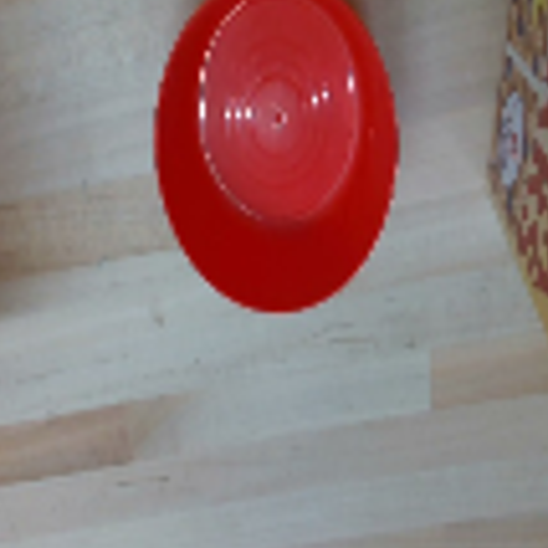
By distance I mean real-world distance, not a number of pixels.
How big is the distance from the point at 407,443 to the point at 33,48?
0.251m

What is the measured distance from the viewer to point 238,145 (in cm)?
31.6

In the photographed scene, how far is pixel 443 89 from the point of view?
0.314 metres

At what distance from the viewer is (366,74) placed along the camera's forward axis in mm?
297

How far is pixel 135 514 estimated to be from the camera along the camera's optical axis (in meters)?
0.383

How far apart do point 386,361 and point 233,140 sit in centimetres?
12.4

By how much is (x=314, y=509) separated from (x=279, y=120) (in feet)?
0.580

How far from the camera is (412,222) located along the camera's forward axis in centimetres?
32.8

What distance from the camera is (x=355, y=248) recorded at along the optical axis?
29.9 centimetres

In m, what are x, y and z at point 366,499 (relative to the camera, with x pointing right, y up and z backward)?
(0.055, -0.101, -0.376)

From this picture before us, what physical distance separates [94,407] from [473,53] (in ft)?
0.810

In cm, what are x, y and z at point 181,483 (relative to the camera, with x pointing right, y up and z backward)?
(-5.4, -9.3, -37.7)

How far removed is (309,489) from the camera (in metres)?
0.374

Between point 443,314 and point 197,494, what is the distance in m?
0.164

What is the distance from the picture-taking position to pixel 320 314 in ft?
1.121

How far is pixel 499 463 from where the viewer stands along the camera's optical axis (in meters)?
0.367

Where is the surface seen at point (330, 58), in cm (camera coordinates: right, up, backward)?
(2.7, 7.7, -30.4)

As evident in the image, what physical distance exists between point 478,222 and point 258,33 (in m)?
0.133
